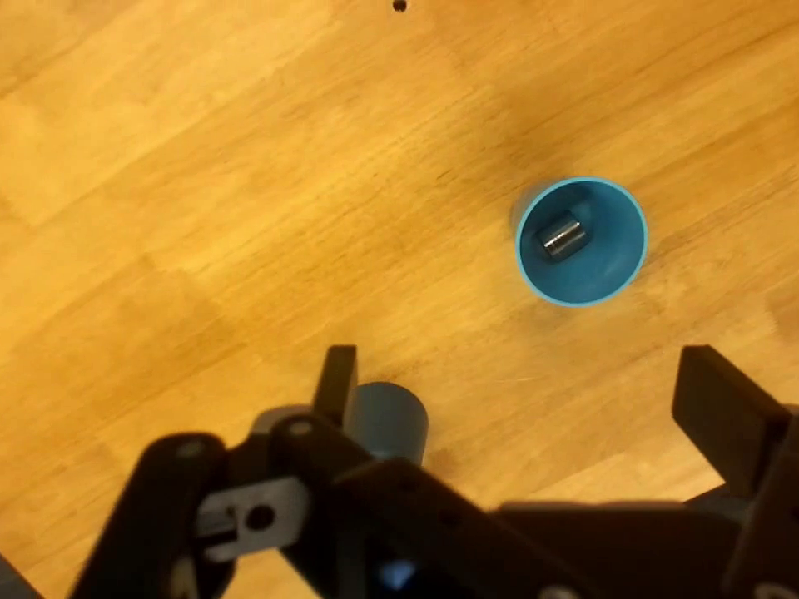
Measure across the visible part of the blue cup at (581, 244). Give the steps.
Physical size ≈ 8.5 cm
Endpoints: (576, 177), (586, 306)
Size in pixels = √((586 − 576)² + (306 − 177)²) = 129 px
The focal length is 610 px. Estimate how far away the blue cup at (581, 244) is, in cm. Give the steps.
Distance = focal length × physical size / size in pixels = 610 × 8.5 / 129 = 40.2 cm
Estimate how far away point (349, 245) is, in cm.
45.1
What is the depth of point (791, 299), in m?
0.458
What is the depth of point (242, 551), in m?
0.113
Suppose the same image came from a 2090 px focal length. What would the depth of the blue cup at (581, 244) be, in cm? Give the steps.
Distance = focal length × physical size / size in pixels = 2090 × 8.5 / 129 = 137.7 cm
